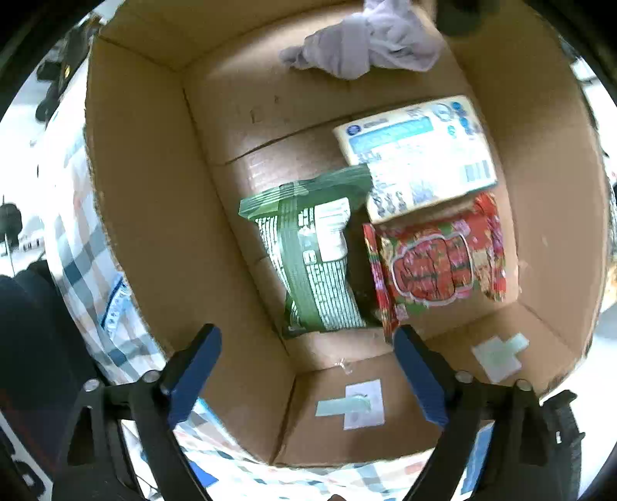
Is distance camera to the surface at x=266, y=298 smaller than 7.5 centimetres? (Y/N)
Answer: N.
what is distance of the surface at x=390, y=93 to the camera
In cm, please.
Answer: 12 centimetres.
does the camera sit more than 32 centimetres from the surface at x=209, y=188
(Y/N)
Answer: N.
How far away from the viewer does the surface at x=274, y=291 sit in cm?
Answer: 17 centimetres.
Depth reading at the surface at x=285, y=159 in cm?
Answer: 14 centimetres.
Looking at this photo, what's the depth of the surface at x=140, y=194 in cm?
Answer: 9 centimetres.
please estimate depth for the surface at x=220, y=301
In cm, please.
Answer: 13 centimetres.
